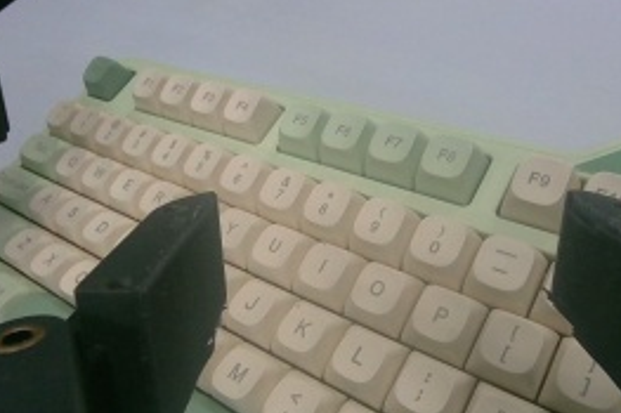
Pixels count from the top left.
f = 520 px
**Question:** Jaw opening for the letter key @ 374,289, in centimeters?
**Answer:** ~1.7 cm

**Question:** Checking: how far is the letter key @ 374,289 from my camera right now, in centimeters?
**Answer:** ~14.3 cm

